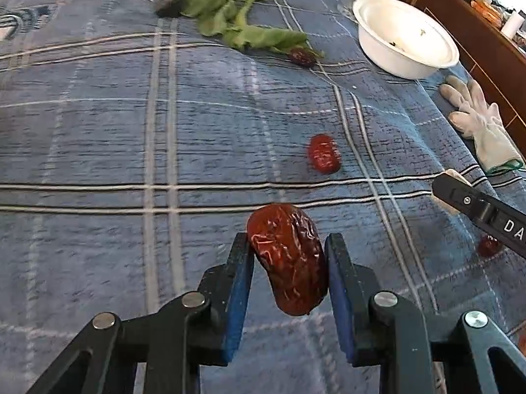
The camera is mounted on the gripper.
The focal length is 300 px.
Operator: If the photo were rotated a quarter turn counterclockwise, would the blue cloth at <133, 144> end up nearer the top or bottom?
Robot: Bottom.
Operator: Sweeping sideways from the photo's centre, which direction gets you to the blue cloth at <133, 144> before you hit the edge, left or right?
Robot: Left.
